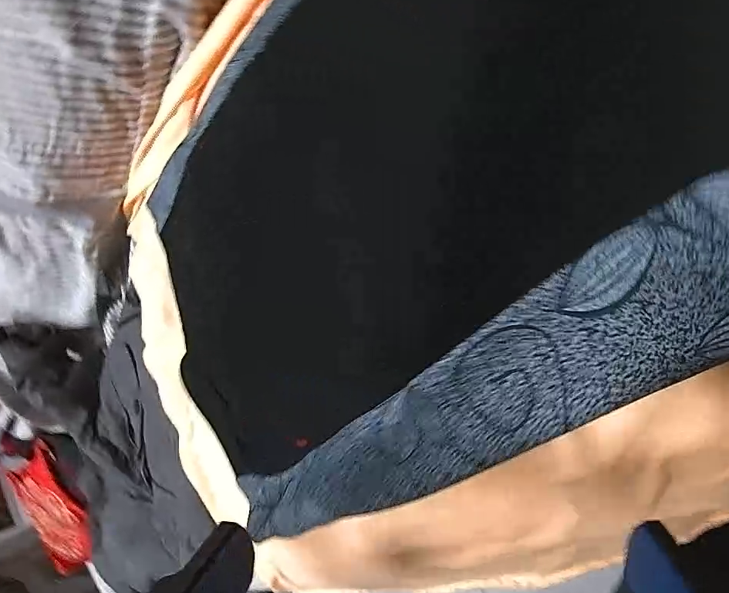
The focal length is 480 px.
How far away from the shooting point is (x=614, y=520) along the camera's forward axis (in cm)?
19.0

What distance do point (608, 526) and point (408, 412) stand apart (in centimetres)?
11.8

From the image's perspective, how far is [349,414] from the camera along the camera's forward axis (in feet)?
0.789

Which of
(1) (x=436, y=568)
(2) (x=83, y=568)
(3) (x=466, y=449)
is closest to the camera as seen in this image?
(3) (x=466, y=449)

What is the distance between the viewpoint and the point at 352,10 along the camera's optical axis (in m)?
0.240

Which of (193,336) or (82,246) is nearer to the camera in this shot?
(193,336)

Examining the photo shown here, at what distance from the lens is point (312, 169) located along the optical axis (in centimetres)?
25.8

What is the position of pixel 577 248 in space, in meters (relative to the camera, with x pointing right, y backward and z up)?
(0.072, -0.153, 0.019)

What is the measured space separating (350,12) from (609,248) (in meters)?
0.199

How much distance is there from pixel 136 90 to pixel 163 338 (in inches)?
9.99

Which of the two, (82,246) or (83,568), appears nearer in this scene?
(82,246)

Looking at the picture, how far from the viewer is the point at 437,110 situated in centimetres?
19.2

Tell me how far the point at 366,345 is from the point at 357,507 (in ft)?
0.325

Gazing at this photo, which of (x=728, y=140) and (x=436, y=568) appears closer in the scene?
(x=728, y=140)

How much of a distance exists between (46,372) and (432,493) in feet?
2.594

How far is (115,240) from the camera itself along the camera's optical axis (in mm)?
574

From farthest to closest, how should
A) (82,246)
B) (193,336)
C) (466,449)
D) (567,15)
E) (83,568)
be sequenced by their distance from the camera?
(83,568) > (82,246) > (193,336) > (466,449) > (567,15)

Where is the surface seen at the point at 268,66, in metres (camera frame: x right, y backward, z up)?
(-0.074, -0.311, 0.167)

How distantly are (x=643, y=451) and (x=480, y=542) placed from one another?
11.8 cm

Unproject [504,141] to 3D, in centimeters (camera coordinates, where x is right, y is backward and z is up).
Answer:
(4.9, -16.9, 6.0)

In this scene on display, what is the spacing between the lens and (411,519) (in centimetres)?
25.7

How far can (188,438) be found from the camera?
1.462 feet

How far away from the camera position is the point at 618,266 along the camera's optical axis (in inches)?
5.61
